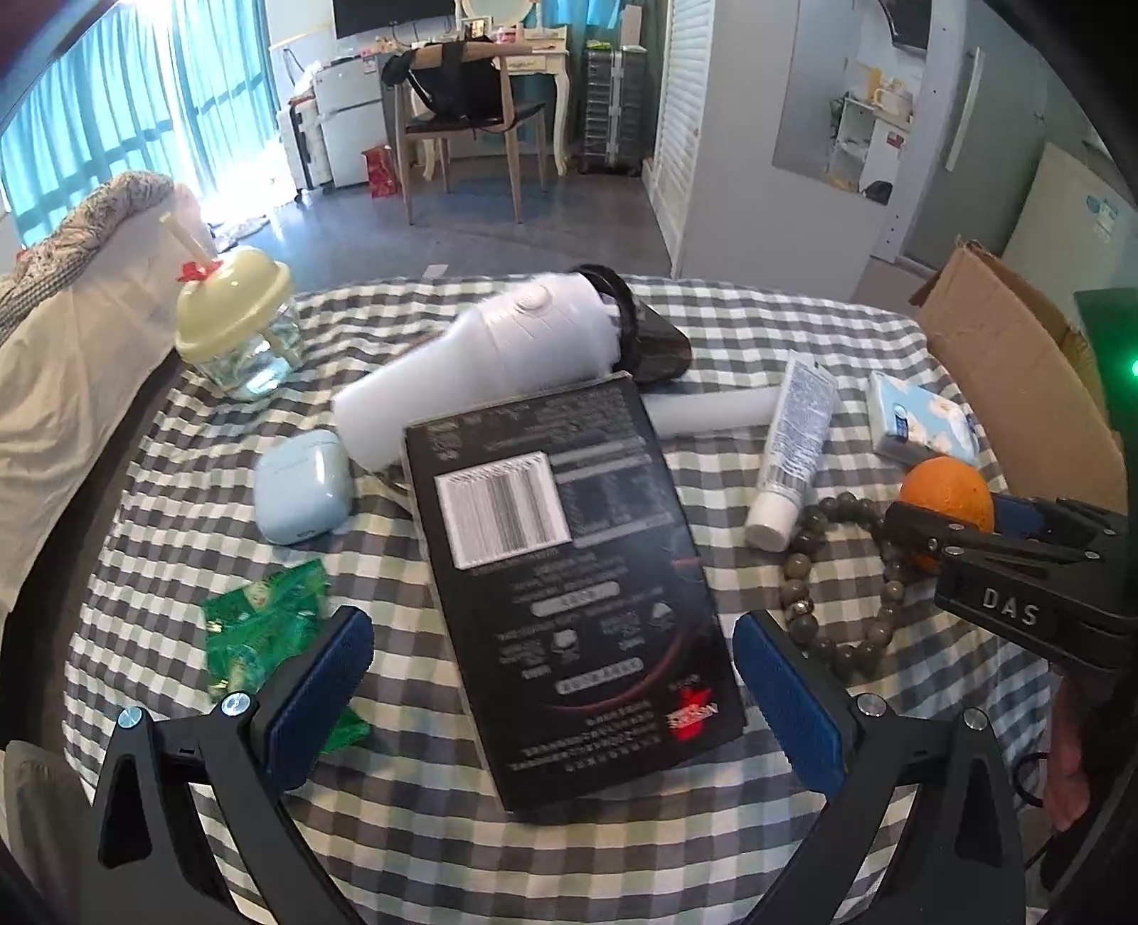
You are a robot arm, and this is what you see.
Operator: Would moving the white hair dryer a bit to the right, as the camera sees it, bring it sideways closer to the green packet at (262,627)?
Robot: no
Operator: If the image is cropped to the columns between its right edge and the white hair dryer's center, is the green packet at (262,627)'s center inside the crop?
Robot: no
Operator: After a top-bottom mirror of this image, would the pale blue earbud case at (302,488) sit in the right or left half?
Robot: left
